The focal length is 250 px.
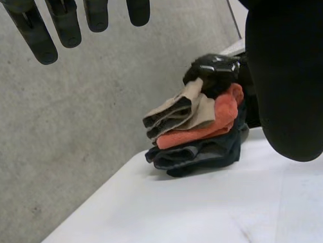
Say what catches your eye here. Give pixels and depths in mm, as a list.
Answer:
- beige cloth (187, 109): 558 mm

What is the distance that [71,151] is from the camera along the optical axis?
2.441 ft

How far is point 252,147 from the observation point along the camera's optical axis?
62.7cm

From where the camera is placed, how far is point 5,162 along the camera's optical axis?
58.6 cm

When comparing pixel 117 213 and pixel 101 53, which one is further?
pixel 101 53

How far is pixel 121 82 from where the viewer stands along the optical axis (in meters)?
0.992

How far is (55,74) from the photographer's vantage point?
2.475 ft

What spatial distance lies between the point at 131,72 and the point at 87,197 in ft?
1.767

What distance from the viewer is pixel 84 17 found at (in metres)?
0.896

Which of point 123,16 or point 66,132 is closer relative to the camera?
point 66,132

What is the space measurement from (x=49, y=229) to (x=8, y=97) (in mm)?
360

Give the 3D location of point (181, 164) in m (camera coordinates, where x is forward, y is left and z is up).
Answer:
(0.602, -0.046, -0.102)

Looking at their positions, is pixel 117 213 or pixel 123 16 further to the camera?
pixel 123 16

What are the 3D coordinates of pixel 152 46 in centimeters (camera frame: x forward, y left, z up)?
(123.4, 4.7, 36.9)

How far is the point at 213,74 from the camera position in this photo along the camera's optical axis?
564mm

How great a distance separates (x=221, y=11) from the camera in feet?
7.559

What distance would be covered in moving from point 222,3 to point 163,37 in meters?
1.351

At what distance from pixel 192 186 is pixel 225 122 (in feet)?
0.522
